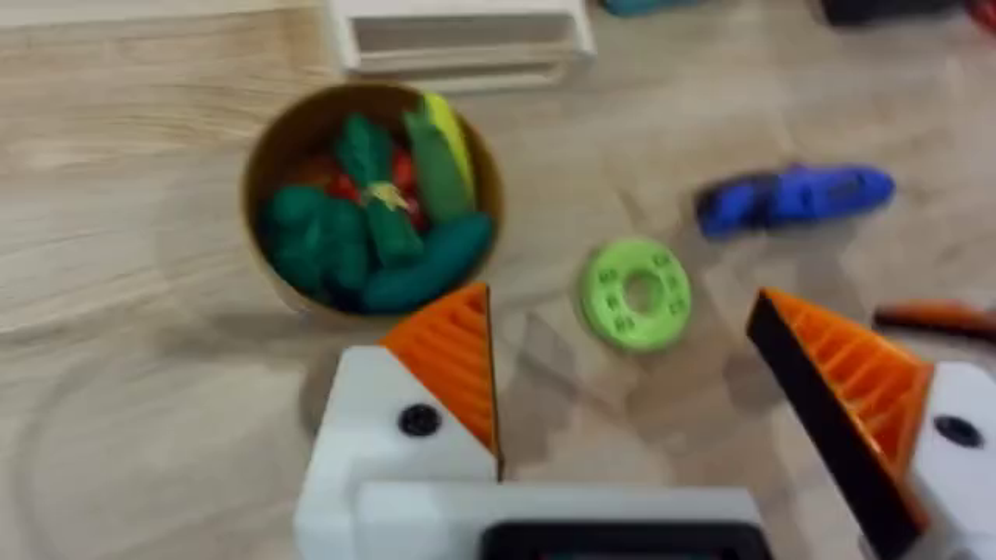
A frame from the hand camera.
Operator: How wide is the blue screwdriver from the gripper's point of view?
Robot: 5.0 cm
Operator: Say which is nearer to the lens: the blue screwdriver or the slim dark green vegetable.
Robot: the slim dark green vegetable
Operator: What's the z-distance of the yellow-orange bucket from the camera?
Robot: 29.7 cm
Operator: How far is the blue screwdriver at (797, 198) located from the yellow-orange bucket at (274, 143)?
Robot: 41.1 cm
